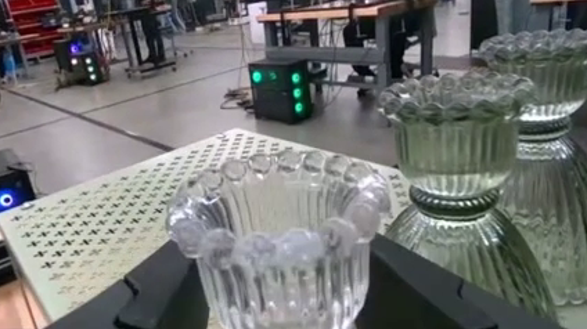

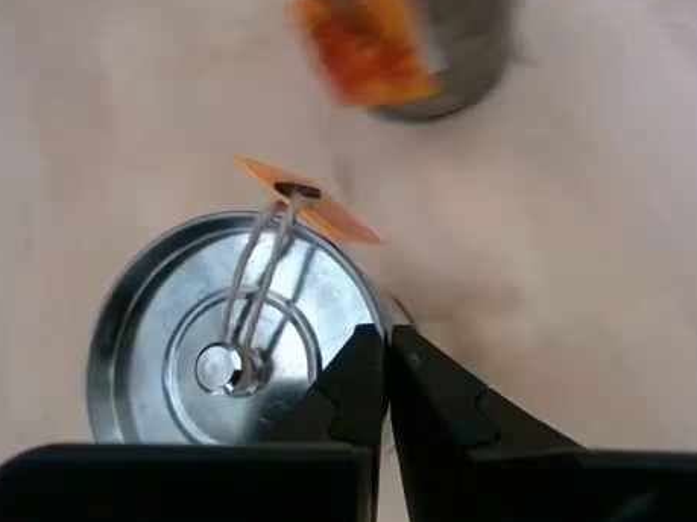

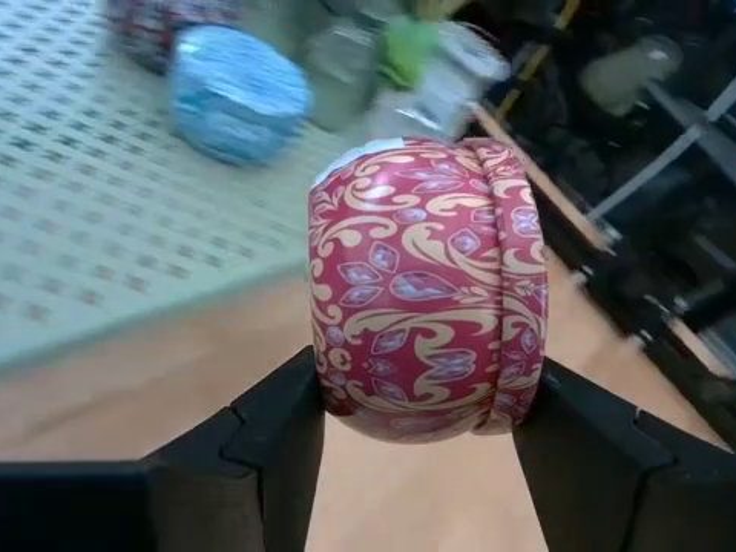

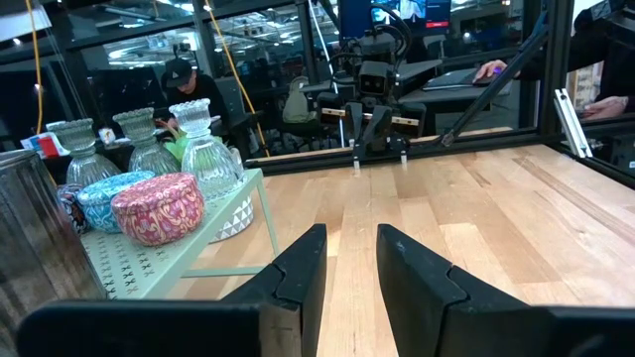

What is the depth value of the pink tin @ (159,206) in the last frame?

Maybe 23 cm.

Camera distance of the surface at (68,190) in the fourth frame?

About 28 cm.

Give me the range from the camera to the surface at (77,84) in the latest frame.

It's about 319 cm away.

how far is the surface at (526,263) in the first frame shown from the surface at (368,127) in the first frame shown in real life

I get 333 cm.

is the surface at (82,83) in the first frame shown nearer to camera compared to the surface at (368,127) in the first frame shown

No

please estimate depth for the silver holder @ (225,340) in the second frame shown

Roughly 11 cm.

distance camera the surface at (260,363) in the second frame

Close to 11 cm.

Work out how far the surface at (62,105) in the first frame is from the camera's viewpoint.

Around 518 cm.

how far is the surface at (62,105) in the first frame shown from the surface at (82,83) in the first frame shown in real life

Best guess: 105 cm.

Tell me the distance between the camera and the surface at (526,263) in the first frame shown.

About 14 cm.

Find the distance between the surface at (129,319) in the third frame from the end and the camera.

The camera is 13 cm from the surface at (129,319) in the third frame from the end.

